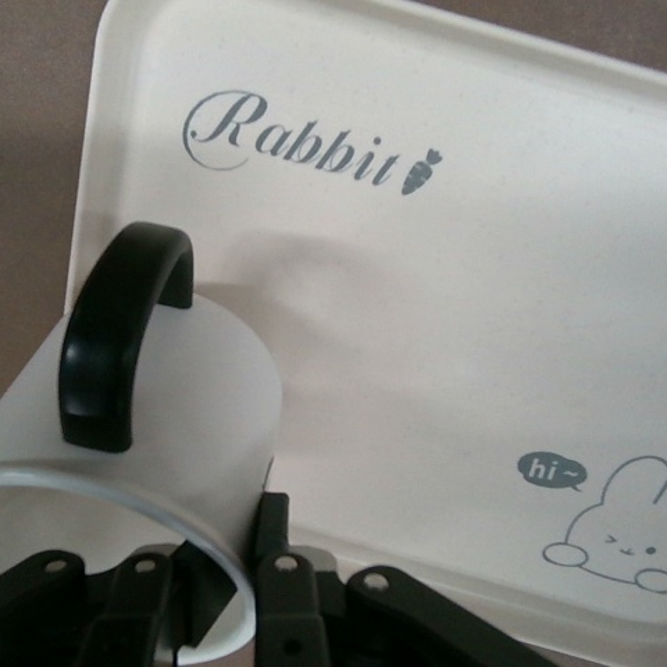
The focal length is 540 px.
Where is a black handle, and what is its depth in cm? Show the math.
Position in the image: (145, 267)
Edge pixels: (72, 444), (166, 227)
Apparent span = sqrt((166 - 72)^2 + (444 - 227)^2) = 236 px
Real span: about 5.4 cm
Distance = focal length * real span / apparent span = 540 * 5.4 / 236 = 12.4 cm
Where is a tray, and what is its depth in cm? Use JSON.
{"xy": [460, 216], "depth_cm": 18.3}
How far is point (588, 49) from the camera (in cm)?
16.3
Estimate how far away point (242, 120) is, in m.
0.18
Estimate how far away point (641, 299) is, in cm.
18.7
